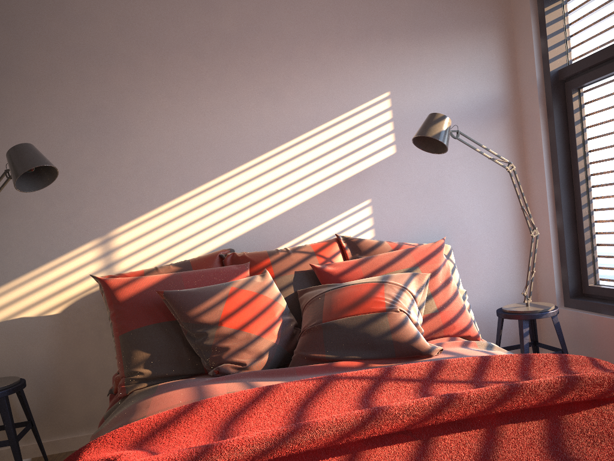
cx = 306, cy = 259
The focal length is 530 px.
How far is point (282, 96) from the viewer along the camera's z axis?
3.16 meters

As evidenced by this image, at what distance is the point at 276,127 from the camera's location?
315 centimetres

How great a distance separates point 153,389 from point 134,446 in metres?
0.73

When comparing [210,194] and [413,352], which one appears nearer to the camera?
[413,352]

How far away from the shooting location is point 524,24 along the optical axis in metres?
3.30

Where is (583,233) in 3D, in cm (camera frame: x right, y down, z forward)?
(167, -16, 320)

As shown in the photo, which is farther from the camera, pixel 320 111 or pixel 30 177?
pixel 320 111

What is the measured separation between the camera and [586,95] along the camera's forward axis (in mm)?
3100

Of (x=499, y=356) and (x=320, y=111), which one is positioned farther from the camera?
(x=320, y=111)

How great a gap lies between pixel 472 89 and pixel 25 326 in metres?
3.02

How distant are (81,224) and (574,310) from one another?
293cm

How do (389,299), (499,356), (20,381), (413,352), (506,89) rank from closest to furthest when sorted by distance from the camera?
(499,356) < (413,352) < (389,299) < (20,381) < (506,89)

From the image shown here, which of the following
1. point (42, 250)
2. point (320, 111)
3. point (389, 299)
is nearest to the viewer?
point (389, 299)

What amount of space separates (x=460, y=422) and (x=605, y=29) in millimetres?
2594

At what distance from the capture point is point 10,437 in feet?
8.39

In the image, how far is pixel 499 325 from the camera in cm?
313

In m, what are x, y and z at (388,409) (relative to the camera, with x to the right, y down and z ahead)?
(0.19, 0.35, 1.24)

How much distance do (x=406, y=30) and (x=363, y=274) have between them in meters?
1.64

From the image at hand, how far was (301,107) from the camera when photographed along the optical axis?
10.4 feet

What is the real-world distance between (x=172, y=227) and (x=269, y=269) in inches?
26.4

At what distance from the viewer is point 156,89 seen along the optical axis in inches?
119

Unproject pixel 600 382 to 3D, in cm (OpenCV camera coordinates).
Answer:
(74, 31, 134)

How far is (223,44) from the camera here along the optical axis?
3082 millimetres
